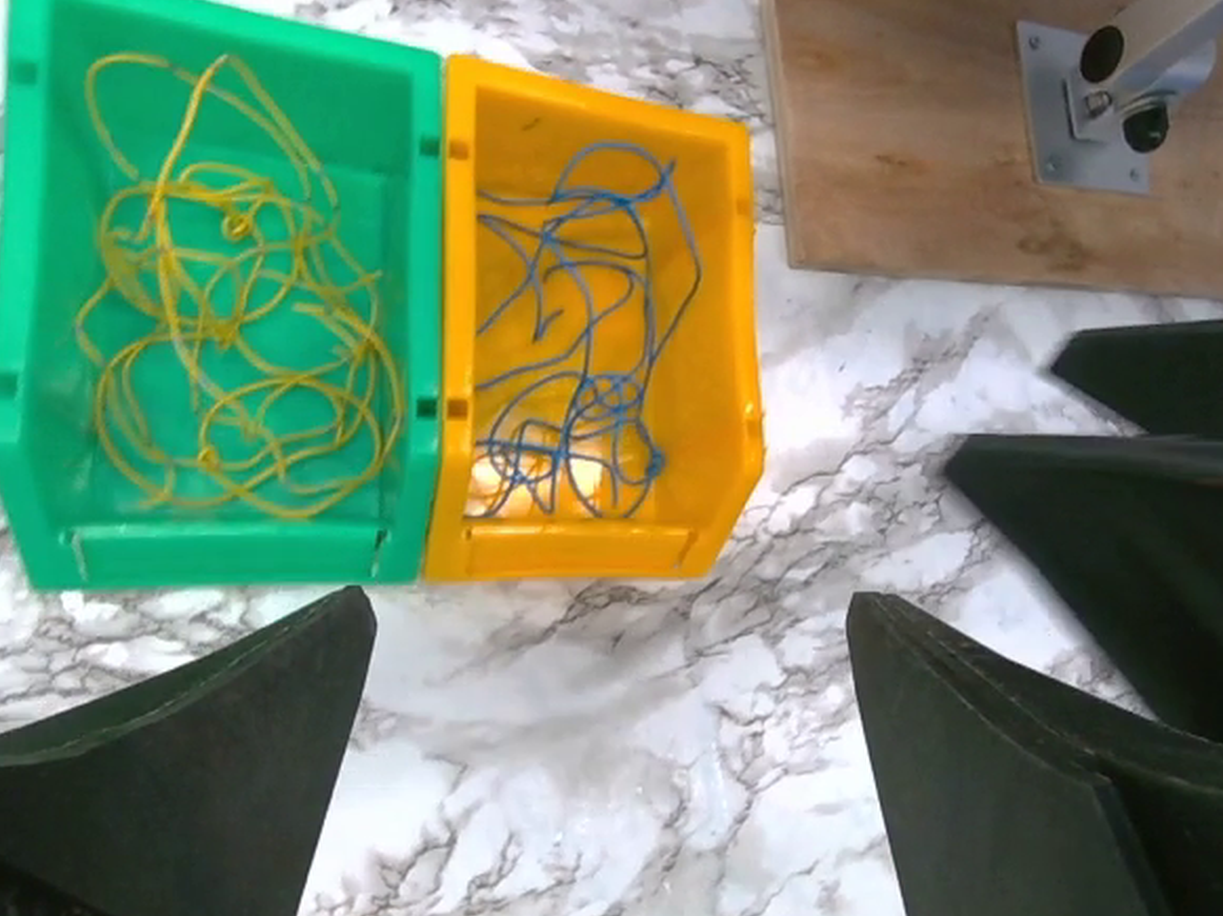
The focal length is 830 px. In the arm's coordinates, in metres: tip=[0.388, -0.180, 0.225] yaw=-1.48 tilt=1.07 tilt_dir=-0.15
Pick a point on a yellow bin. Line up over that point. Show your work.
Yellow bin: at (520, 123)
Spot straight below the gripper: (428, 625)
Offset right in the image ≈ 0.015 m
Offset up in the image ≈ 0.182 m
Image right, in the arm's axes = (cos(yaw), sin(yaw)) = (cos(-1.48), sin(-1.48)) = (0.091, -0.996)
Image up, in the arm's axes = (-sin(yaw), cos(yaw)) = (0.996, 0.091)
Move = offset right × image right + offset up × image up = 0.015 × (0.091, -0.996) + 0.182 × (0.996, 0.091) = (0.183, 0.002) m
Target = tip + move = (0.388, -0.180) + (0.183, 0.002) = (0.571, -0.178) m
Distance to move = √(0.183² + 0.002²) = 0.183 m
Lined up before moving (within 0.02 m)? 0.183 ≥ 0.02, so no
